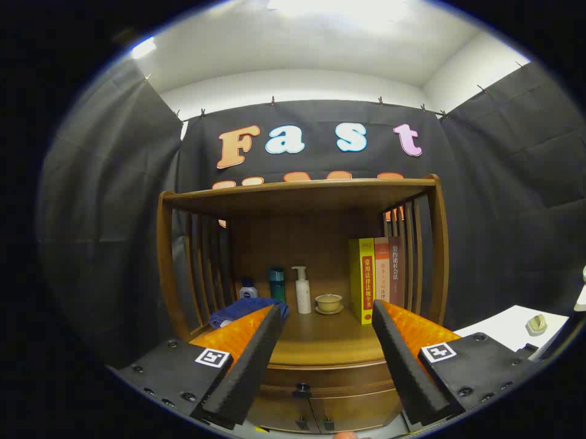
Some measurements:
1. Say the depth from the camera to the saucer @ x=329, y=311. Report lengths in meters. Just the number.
0.562
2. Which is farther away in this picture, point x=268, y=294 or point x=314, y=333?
point x=268, y=294
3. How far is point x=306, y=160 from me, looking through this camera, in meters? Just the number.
1.086
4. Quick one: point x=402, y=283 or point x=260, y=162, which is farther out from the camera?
point x=260, y=162
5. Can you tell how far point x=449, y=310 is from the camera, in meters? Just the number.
0.828
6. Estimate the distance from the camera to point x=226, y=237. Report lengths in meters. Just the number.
0.698
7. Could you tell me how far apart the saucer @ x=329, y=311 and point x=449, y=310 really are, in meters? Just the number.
0.938
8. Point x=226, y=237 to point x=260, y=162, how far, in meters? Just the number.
0.601
